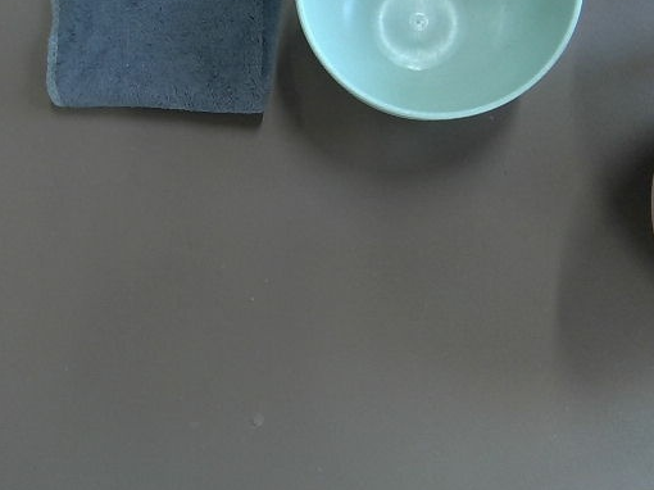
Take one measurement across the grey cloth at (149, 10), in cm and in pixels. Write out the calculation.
Physical size ≈ 13.1 cm
Endpoints: (53, 10), (278, 10)
Size in the image = 278 - 53 = 225 px
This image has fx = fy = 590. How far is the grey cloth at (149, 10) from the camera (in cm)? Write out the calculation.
Depth = focal length * physical size / size in the image = 590 * 13.1 / 225 = 34.4 cm
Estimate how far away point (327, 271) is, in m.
0.327
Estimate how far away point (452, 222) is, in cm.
32.5
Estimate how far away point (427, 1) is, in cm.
32.6
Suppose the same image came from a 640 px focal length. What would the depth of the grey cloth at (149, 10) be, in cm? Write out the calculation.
Depth = focal length * physical size / size in the image = 640 * 13.1 / 225 = 37.3 cm
